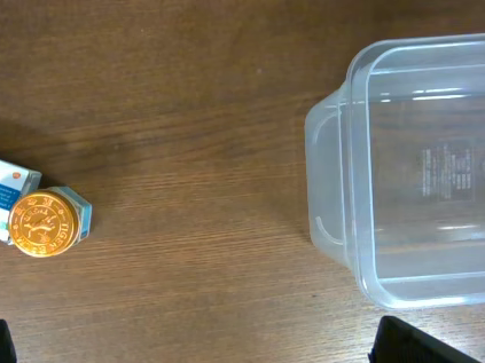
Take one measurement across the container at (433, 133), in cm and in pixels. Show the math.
Real span ≈ 13.1 cm
Opposite edges: (431, 38), (445, 304)
Apparent span = √((445 - 431)² + (304 - 38)²) = 266 px
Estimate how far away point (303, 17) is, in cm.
27.1
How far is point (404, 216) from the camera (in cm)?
28.5
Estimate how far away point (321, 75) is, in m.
0.27
